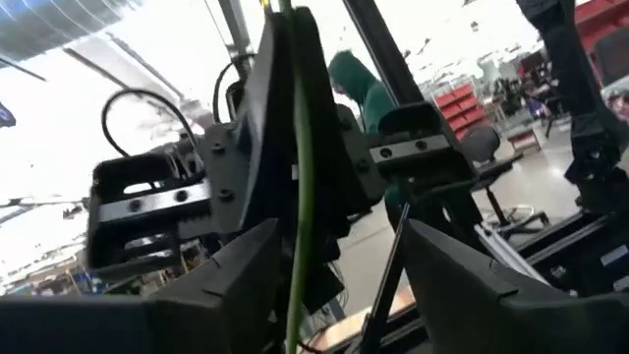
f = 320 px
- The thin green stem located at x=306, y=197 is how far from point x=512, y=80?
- 504.1 centimetres
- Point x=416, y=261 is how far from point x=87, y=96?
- 387.7 centimetres
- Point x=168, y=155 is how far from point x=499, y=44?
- 503.2 centimetres
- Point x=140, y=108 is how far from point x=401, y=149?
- 359.9 centimetres
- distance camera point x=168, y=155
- 15.7 centimetres
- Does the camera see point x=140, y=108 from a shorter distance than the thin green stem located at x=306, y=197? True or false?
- False
